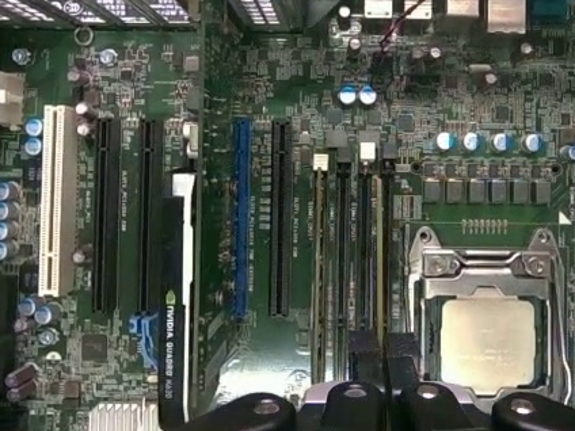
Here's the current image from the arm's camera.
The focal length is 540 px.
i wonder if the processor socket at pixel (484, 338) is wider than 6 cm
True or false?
False
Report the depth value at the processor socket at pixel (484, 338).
About 245 mm
